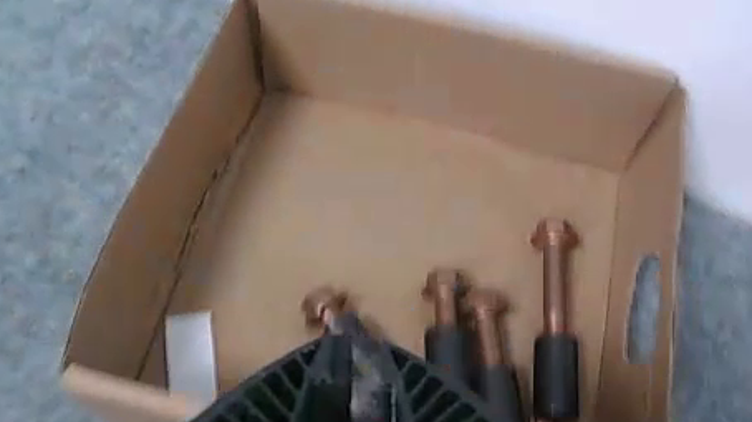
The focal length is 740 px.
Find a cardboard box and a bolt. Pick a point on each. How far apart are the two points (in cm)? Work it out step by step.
Cardboard box: at (351, 144), depth: about 35.4 cm
Bolt: at (554, 239), depth: about 32.5 cm
Difference across the image: about 10.1 cm
Depth difference = 35.4 - 32.5 = 2.9 cm
Total distance = sqrt(difference across the image^2 + depth difference^2) = sqrt(10.1^2 + 2.9^2) = 10.5 cm
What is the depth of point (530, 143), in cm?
36.0
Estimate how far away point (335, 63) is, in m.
0.343
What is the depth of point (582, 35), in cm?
32.1
